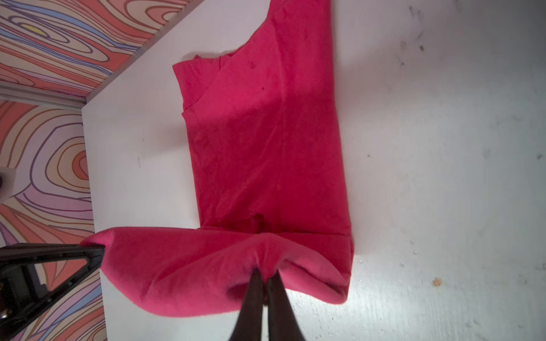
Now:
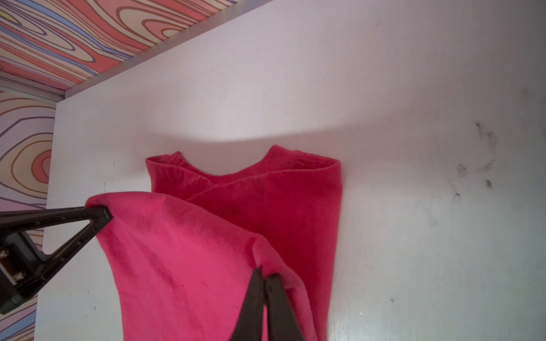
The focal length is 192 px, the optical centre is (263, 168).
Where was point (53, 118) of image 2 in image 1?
[81, 123]
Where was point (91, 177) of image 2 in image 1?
[125, 158]
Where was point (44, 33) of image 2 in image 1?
[67, 41]
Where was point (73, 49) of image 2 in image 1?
[91, 52]
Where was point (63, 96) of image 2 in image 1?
[85, 102]
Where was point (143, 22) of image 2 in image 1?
[146, 11]
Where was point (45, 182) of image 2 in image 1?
[86, 179]
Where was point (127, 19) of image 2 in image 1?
[133, 11]
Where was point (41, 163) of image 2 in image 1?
[79, 163]
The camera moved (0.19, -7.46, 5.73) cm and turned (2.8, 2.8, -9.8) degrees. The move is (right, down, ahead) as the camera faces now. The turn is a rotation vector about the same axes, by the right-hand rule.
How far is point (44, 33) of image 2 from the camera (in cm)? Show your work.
Same point in image 1: (67, 41)
Lens distortion: small, but non-square pixels can throw off triangulation
Depth ~ 32.9 cm
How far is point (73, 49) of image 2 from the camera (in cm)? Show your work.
Same point in image 1: (91, 52)
Lens distortion: small, but non-square pixels can throw off triangulation
Depth ~ 36.3 cm
